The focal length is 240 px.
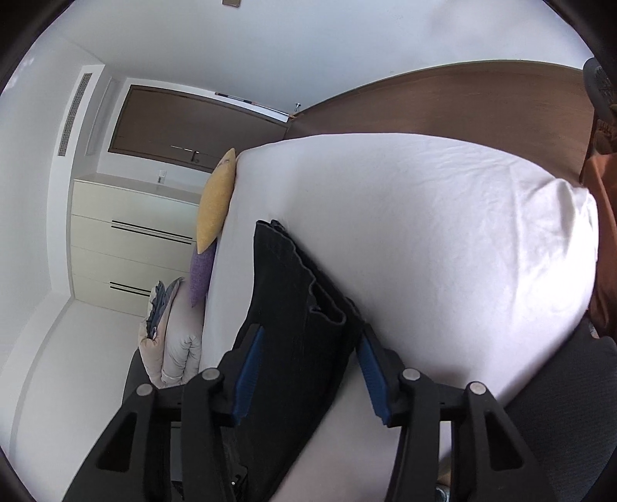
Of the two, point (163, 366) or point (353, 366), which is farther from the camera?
point (163, 366)

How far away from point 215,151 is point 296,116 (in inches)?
39.73

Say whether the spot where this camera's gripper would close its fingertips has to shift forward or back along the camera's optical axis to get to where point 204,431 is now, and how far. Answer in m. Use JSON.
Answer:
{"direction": "back", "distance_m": 0.082}

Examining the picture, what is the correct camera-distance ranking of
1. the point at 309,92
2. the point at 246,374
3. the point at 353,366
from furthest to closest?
the point at 309,92
the point at 353,366
the point at 246,374

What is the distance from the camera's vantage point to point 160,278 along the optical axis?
2181 millimetres

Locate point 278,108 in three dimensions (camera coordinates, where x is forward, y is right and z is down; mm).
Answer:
(2138, -317, -1689)

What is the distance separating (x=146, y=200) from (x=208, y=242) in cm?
165.1

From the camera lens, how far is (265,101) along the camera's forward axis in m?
2.02

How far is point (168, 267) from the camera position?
2.19 m

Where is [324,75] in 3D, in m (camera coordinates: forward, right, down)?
(1.248, 0.116, -1.317)

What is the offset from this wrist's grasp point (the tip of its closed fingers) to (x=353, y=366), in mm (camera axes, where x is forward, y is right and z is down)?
(10, 28, 28)

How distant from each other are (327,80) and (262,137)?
1.28 meters

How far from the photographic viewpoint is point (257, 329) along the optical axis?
0.11 m

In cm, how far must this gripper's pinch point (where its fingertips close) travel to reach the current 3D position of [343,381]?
4.9

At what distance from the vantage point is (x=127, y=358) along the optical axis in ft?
5.48

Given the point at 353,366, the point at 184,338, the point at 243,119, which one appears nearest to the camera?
the point at 353,366

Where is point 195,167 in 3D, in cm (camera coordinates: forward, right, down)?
(226.1, -126.5, -109.3)

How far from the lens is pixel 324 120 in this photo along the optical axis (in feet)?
5.44

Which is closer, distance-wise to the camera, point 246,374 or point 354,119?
point 246,374

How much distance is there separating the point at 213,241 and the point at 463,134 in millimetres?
1126

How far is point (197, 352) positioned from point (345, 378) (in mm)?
1150

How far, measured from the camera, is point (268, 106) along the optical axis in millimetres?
2134

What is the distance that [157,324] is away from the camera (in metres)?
1.10

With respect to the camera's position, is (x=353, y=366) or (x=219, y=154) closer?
(x=353, y=366)

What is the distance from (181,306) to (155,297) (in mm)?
254

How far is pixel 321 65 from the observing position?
111.8cm

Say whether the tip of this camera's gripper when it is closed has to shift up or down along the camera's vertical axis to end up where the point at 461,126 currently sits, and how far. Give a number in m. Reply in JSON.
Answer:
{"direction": "up", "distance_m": 0.543}
